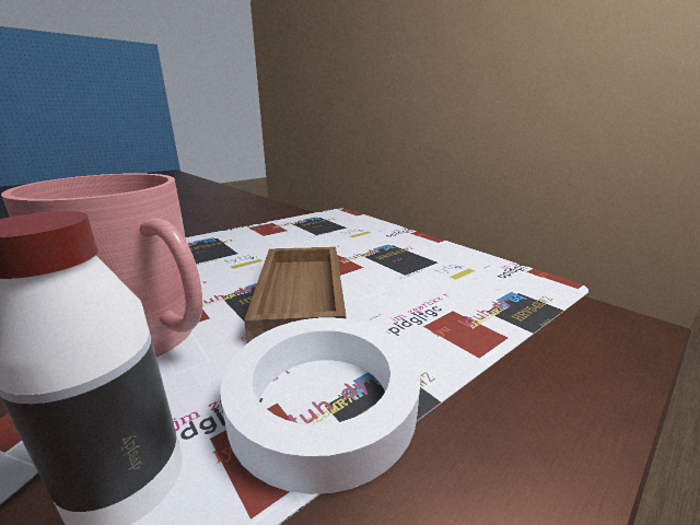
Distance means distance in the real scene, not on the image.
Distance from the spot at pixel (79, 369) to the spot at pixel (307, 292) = 8.2 inches
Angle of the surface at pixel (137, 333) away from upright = 0 deg
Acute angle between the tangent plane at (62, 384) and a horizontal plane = 89 deg
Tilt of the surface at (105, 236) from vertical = 1 deg
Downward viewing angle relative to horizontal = 23 deg
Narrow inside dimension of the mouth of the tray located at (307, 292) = 2.3 inches
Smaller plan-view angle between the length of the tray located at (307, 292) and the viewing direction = 5 deg
